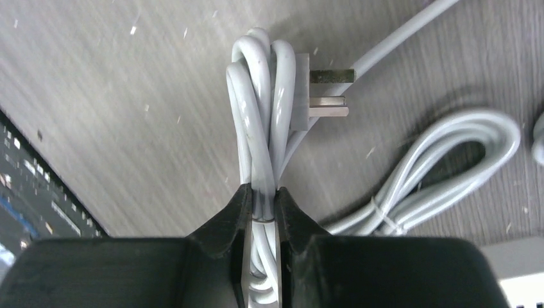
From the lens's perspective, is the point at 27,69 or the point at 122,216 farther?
the point at 122,216

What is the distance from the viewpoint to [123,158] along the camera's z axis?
21.4 centimetres

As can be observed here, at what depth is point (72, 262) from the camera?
32 millimetres

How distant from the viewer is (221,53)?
0.17 meters

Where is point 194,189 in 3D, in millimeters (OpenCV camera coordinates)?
(-59, 26, 221)

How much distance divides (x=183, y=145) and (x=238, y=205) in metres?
0.11

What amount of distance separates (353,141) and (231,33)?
0.339 feet

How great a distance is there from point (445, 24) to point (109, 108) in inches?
8.57

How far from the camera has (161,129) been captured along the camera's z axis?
0.20 meters

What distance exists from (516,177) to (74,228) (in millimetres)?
360

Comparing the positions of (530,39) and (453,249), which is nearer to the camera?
(453,249)

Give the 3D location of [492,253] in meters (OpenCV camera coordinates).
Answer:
(0.170, 0.073, 0.209)

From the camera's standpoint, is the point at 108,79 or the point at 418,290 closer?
the point at 418,290

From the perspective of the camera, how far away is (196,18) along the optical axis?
162 mm

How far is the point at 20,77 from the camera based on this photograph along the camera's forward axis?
0.629 feet

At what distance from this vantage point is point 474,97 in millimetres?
166

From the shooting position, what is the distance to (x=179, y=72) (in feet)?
0.58
